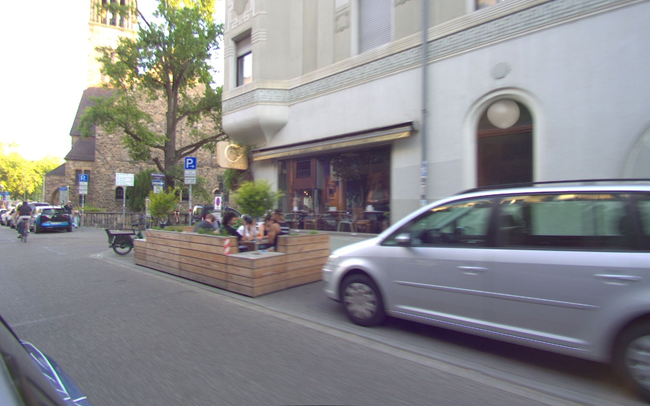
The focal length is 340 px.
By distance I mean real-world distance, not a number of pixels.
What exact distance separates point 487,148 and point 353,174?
10.0 m

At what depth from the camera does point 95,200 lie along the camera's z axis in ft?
120

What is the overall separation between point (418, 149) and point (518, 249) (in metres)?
5.20

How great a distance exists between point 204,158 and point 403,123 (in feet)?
122

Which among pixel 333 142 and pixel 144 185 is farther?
pixel 144 185

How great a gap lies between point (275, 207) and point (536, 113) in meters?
5.19

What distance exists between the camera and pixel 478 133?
7.26 m

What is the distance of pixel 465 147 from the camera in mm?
7203

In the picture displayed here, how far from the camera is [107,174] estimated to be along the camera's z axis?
37.2m

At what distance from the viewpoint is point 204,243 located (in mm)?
6259

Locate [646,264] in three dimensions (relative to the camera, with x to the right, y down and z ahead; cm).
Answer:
(234, 43, 243)

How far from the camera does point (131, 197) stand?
36466 millimetres

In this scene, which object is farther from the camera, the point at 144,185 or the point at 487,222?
the point at 144,185

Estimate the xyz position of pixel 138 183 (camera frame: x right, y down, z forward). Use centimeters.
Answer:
(-1943, -196, 3630)

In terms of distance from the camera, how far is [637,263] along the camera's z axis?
2.47m

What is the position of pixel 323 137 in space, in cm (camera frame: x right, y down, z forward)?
(11, -182, 979)

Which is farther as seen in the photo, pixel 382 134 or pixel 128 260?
pixel 128 260

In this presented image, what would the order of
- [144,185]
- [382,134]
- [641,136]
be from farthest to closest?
1. [144,185]
2. [382,134]
3. [641,136]

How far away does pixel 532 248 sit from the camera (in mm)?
2919

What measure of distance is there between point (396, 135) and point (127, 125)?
74.3 feet

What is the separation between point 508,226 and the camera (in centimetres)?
311

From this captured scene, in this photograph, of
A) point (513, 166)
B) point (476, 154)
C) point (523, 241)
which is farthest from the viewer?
point (513, 166)

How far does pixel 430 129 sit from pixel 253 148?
656cm
